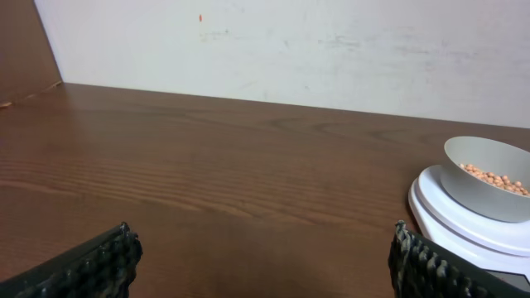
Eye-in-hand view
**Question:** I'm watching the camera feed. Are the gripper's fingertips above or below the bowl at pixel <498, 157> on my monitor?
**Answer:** The gripper's fingertips appear below the bowl at pixel <498, 157> in the 2D image.

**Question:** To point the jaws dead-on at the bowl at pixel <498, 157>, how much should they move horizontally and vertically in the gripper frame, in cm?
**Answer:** The sideways and vertical offset from the gripper's axis to the bowl at pixel <498, 157> is 29.7 centimeters to the right and 8.8 centimeters down.

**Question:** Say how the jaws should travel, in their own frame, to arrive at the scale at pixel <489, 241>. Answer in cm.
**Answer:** Shift 22.8 centimeters to the right, 13.3 centimeters down and 13.4 centimeters forward.

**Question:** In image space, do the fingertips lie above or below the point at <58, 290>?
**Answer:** In the image, the fingertips are above the point at <58, 290>.

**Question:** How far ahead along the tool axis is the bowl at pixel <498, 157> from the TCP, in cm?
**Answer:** 23.2 centimeters more.

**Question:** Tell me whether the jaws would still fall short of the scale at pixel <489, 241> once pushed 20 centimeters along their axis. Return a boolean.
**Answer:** False

